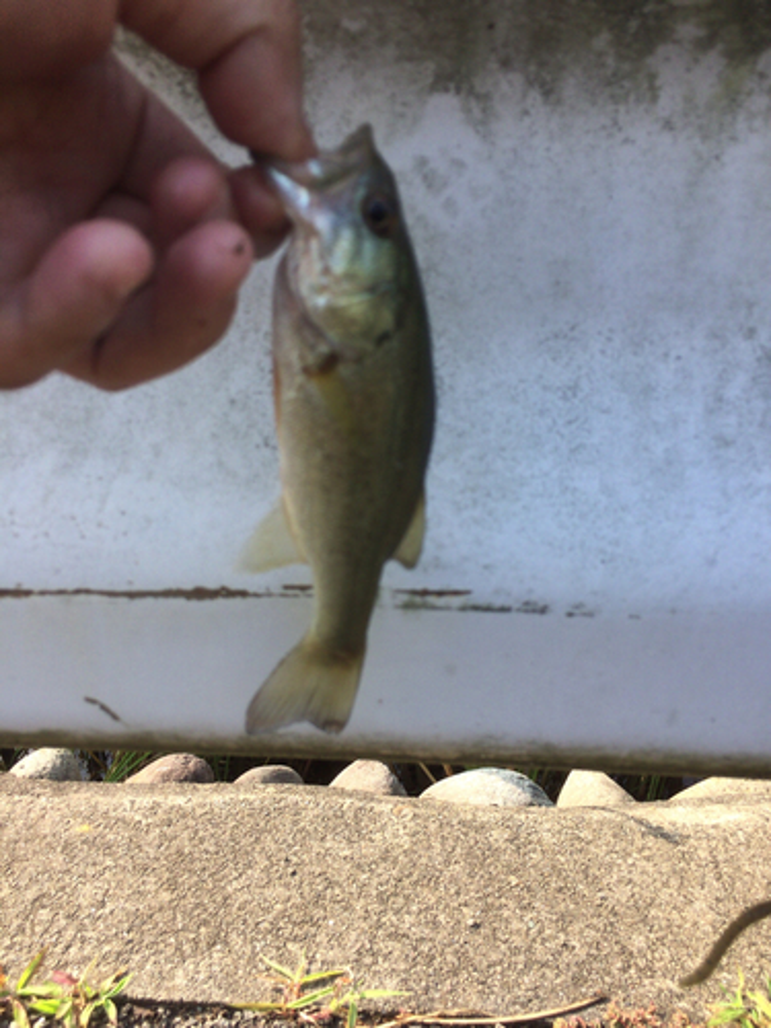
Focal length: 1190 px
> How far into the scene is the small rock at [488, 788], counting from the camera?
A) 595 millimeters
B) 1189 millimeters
A)
